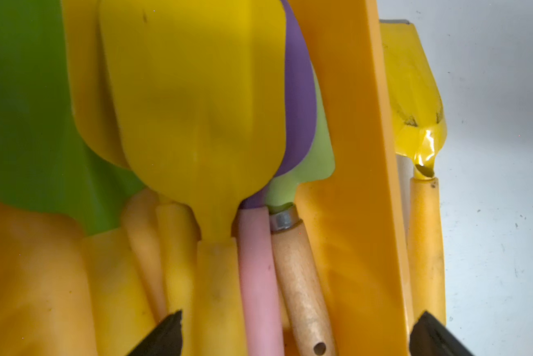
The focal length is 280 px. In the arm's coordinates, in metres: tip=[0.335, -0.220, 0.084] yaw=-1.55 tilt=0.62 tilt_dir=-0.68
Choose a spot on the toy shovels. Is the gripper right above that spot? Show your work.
Toy shovels: pixel (192, 98)
Where the gripper would land: (269, 286)
Error right in the picture ≈ -0.032 m
Error up in the picture ≈ 0.077 m
Picture right, in the arm's axes = (cos(yaw), sin(yaw)) = (cos(-1.55), sin(-1.55)) = (0.021, -1.000)
Picture up, in the arm's axes = (-sin(yaw), cos(yaw)) = (1.000, 0.021)
Move = error right * picture right + error up * picture up = -0.032 * (0.021, -1.000) + 0.077 * (1.000, 0.021) = (0.076, 0.034) m
Goal = tip + move = (0.335, -0.220) + (0.076, 0.034) = (0.411, -0.186) m
Length of the move = sqrt(0.076^2 + 0.034^2) = 0.083 m
Lined up (within 0.02 m)? 0.083 >= 0.02, so no
